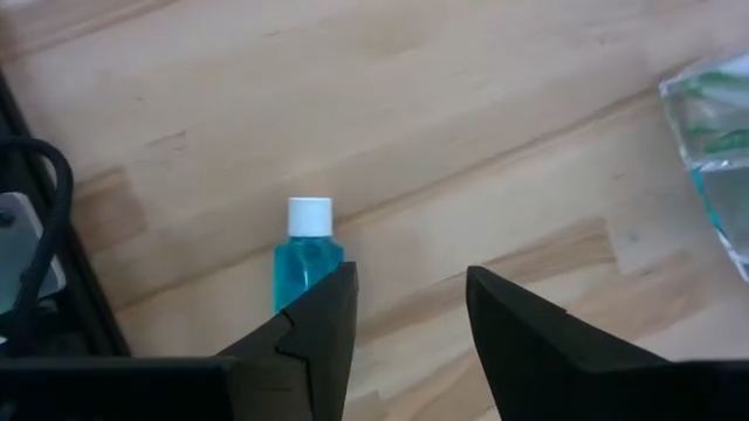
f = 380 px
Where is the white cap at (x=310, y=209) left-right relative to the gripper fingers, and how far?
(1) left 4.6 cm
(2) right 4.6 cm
(1)
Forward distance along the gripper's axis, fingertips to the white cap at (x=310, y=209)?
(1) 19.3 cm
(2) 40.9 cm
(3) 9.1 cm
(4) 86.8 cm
(3)
